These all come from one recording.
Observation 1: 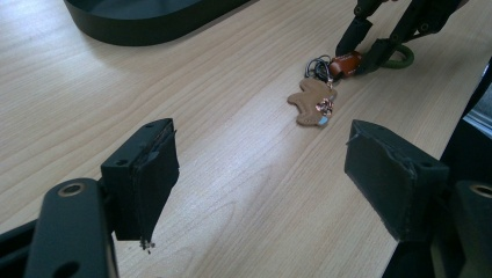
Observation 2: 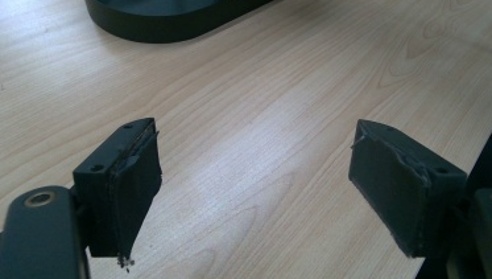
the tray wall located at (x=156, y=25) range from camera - 0.264 meters
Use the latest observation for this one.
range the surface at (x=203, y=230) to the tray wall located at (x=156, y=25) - 0.192 meters
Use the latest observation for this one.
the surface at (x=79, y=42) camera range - 0.264 meters
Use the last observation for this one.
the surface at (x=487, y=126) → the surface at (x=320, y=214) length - 0.201 meters
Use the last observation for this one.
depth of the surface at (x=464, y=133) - 0.263 meters
